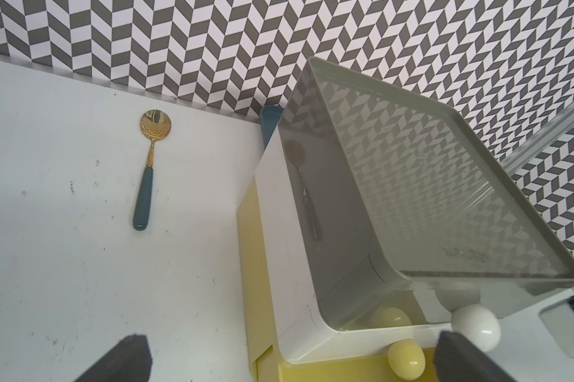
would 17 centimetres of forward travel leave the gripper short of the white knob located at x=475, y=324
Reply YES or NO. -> NO
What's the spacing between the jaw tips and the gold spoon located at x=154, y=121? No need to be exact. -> Distance from the claw tips to the gold spoon located at x=154, y=121 is estimated at 39 centimetres.
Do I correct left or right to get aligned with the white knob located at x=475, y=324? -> The side of the gripper that the white knob located at x=475, y=324 is on is the right.
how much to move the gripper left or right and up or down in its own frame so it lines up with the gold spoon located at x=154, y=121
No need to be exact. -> Aligning the claw with the gold spoon located at x=154, y=121 in the tool frame takes 18 centimetres left and 5 centimetres down.
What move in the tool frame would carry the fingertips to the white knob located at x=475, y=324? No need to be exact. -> The TCP reaches the white knob located at x=475, y=324 after a tool-frame translation of 13 centimetres right, 9 centimetres down and 7 centimetres forward.
